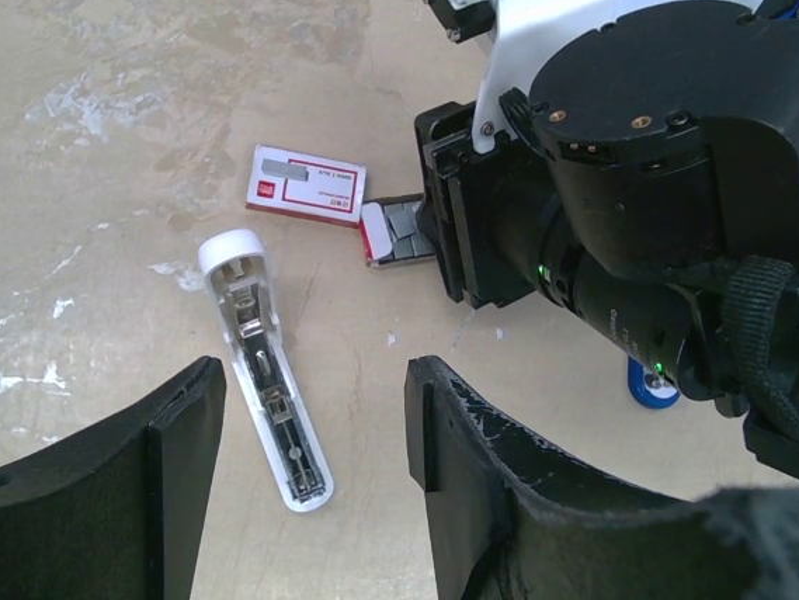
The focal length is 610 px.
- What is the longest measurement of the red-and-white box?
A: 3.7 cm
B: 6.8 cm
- B
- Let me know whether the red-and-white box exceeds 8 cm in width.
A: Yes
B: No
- B
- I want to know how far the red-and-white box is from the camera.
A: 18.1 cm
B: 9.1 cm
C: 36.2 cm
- C
